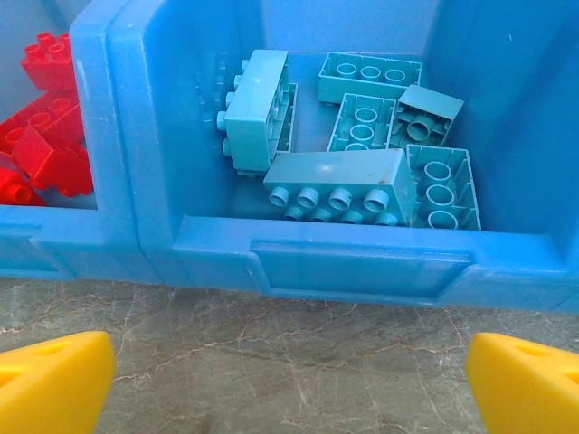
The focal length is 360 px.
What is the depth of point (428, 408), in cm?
14.0
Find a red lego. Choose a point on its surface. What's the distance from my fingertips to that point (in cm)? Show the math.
Where the fingertips would meet: at (289, 349), depth: about 9.4 cm
Red lego: at (47, 63), depth: about 21.5 cm
Forward = object depth - fingertip depth = 21.5 - 9.4 = 12.1 cm
Right of the fingertips: about -14.6 cm
Down from the fingertips: about -12.9 cm
Distance = sqrt(forward^2 + right^2 + down^2) = sqrt(12.1^2 + (-14.6)^2 + (-12.9)^2) = 22.9 cm
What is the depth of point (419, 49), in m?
0.279
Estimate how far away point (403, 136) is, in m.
0.202
